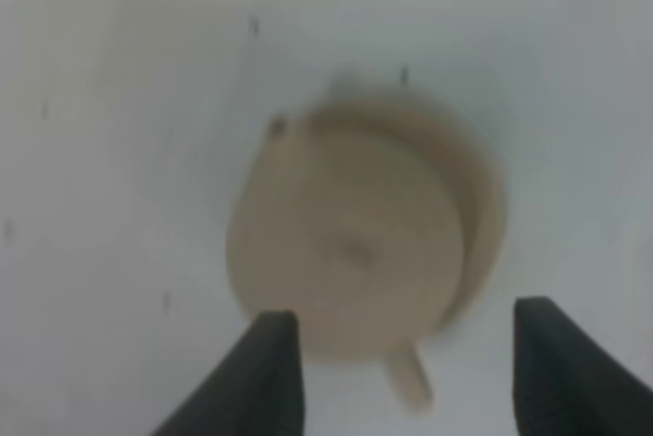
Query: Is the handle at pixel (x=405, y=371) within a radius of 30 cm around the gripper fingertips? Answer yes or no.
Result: Yes.
